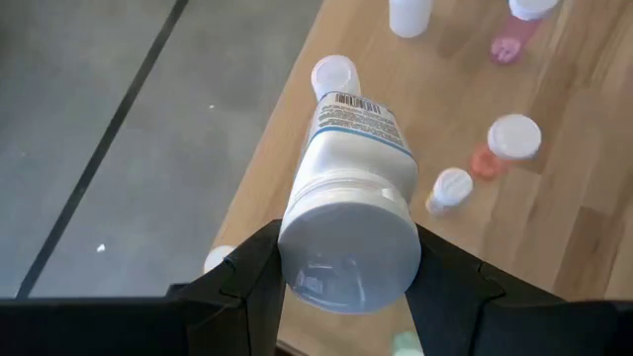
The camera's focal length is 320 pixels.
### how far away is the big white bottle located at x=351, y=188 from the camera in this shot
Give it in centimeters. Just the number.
8.4

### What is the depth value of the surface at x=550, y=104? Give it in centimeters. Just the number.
37.5

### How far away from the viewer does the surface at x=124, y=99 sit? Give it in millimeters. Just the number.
1613

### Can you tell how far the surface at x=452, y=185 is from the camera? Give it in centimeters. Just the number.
17.2

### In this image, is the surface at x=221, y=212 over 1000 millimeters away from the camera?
yes

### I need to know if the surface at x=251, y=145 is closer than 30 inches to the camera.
no

